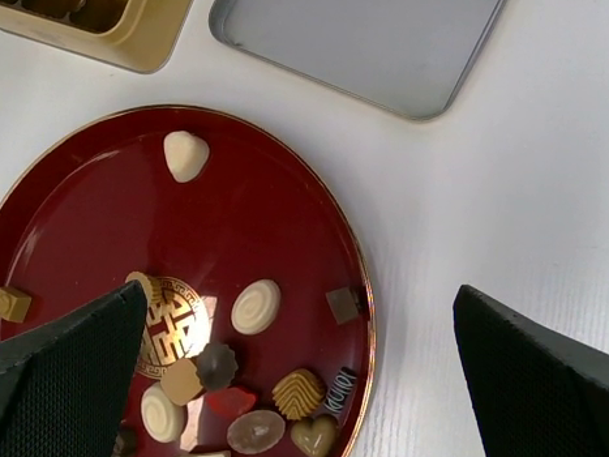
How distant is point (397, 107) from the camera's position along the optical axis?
0.334m

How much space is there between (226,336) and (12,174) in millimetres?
225

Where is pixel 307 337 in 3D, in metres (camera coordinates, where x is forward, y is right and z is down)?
(0.324, 0.002, 0.069)

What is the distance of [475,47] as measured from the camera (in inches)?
12.82

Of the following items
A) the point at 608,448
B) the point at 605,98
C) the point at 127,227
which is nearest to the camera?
the point at 608,448

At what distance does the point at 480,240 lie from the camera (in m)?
0.310

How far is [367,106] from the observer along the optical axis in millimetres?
339

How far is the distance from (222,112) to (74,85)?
0.488ft

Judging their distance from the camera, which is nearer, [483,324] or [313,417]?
[483,324]

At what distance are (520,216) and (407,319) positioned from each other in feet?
0.303

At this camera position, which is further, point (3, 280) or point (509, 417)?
point (3, 280)

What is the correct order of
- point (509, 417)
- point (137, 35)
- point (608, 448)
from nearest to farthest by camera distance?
point (608, 448)
point (509, 417)
point (137, 35)

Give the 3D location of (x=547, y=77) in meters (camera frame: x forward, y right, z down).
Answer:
(0.313, 0.150, -0.093)

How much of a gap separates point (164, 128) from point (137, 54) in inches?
2.15

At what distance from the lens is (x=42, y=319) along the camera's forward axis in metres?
0.379

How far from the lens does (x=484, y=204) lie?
0.312 m

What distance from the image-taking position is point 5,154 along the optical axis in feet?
1.348

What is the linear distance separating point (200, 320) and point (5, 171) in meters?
0.210

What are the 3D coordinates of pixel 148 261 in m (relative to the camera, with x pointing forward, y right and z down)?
(0.362, -0.111, 0.024)

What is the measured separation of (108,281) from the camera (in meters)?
0.368

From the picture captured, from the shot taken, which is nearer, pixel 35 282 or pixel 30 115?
pixel 35 282

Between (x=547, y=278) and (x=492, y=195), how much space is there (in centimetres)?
5.9

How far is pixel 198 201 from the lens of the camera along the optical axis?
35.8cm
